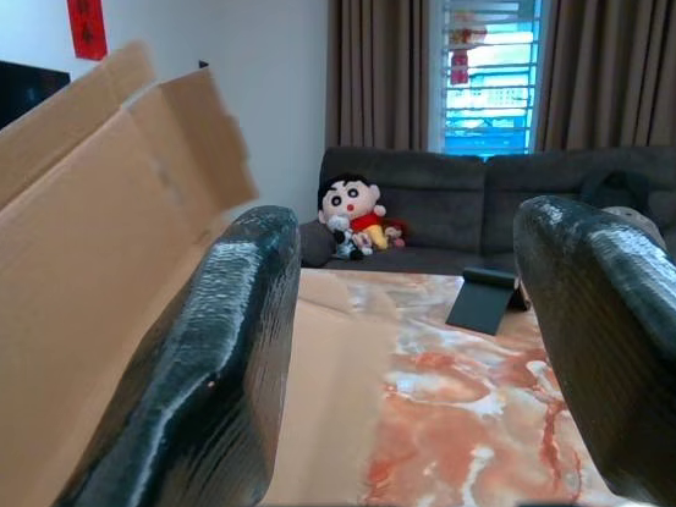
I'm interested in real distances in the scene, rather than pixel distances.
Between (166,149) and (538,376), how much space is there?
0.379m

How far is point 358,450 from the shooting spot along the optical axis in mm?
357

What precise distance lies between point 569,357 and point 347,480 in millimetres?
285

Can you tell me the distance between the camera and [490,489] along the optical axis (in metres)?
0.315

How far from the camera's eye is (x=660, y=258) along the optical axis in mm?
64

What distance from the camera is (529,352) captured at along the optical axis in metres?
0.514

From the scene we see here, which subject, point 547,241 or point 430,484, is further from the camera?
point 430,484

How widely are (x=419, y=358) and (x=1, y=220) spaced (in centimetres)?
38.5

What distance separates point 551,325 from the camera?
0.270ft

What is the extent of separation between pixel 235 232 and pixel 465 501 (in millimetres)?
294

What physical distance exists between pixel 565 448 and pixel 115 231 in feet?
1.114

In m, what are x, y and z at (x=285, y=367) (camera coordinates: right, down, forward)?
(-0.008, 0.017, 0.076)

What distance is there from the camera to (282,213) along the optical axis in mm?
89

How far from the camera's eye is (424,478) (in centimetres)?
32.7

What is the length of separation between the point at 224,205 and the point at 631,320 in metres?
0.327

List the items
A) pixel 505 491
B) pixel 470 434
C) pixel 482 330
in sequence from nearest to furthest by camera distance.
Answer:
pixel 505 491, pixel 470 434, pixel 482 330

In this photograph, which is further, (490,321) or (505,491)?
(490,321)

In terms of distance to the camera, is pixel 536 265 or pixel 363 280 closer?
pixel 536 265

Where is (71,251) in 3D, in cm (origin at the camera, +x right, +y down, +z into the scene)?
(-14.0, -0.1, 26.5)

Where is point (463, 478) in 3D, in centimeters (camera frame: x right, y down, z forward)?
(8.4, 15.1, 32.6)

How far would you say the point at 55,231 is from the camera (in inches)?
10.05

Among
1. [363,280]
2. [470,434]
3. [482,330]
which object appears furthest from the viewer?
[363,280]

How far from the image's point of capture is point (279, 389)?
0.072 metres
